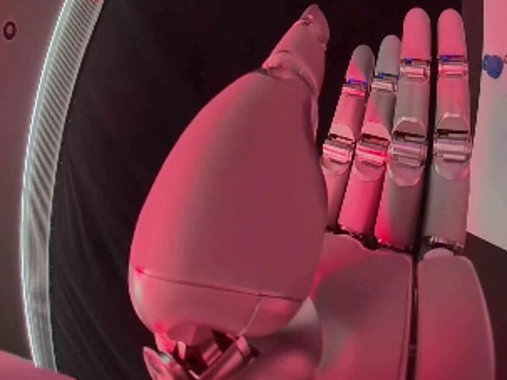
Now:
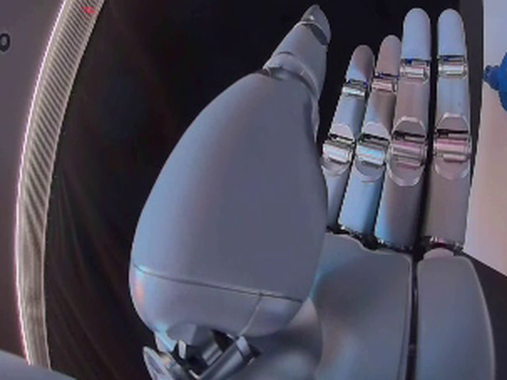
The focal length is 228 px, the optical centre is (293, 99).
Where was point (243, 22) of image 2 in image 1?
[249, 10]
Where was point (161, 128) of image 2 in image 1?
[168, 113]
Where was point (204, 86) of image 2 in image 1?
[211, 72]
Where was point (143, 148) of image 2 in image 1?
[149, 133]
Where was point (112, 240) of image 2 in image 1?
[118, 225]
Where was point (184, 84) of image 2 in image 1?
[191, 71]
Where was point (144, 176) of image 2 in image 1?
[151, 161]
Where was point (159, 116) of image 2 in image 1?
[166, 102]
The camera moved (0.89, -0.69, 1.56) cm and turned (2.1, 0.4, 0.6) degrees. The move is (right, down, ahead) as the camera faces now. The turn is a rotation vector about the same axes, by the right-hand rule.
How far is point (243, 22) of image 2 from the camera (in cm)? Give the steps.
Match in image 1: (249, 10)
Lens distortion: too large to triangulate
Estimated depth ≈ 67.1 cm
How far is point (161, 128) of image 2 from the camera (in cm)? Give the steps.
Match in image 1: (168, 113)
Lens distortion: too large to triangulate
Estimated depth ≈ 64.4 cm
